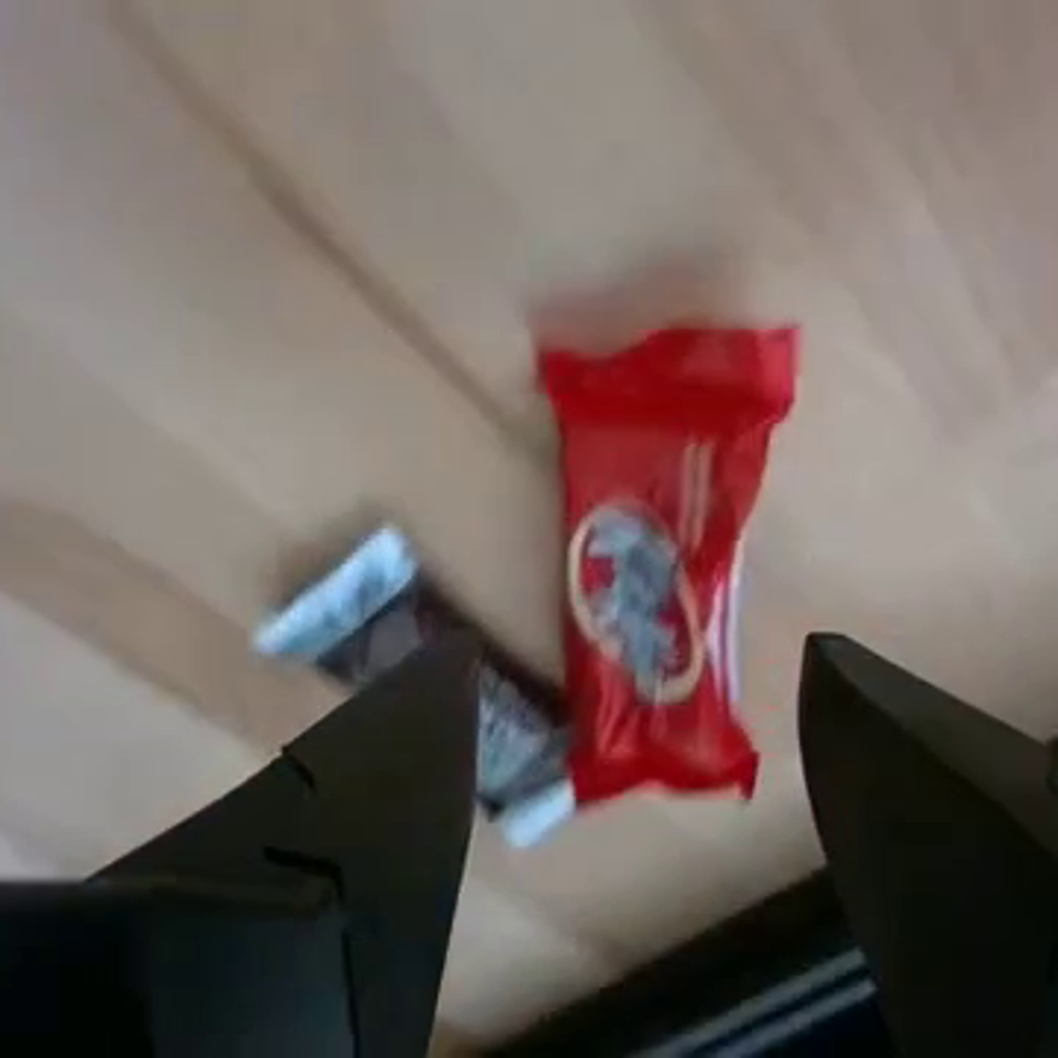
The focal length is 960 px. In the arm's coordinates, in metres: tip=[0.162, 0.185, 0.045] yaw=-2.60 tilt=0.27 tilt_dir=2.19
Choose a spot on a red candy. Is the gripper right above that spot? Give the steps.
Red candy: at (671, 409)
Spot straight below the gripper: (640, 489)
Offset right in the picture ≈ 0.004 m
Offset up in the picture ≈ 0.013 m
Picture right, in the arm's axes = (cos(yaw), sin(yaw)) = (cos(-2.60), sin(-2.60)) = (-0.857, -0.516)
Picture up, in the arm's axes = (-sin(yaw), cos(yaw)) = (0.516, -0.857)
Move = offset right * picture right + offset up * picture up = 0.004 * (-0.857, -0.516) + 0.013 * (0.516, -0.857) = (0.003, -0.013) m
Goal = tip + move = (0.162, 0.185) + (0.003, -0.013) = (0.165, 0.172) m
Length of the move = sqrt(0.003^2 + (-0.013)^2) = 0.013 m
Lined up (within 0.02 m)? 0.013 < 0.02, so yes
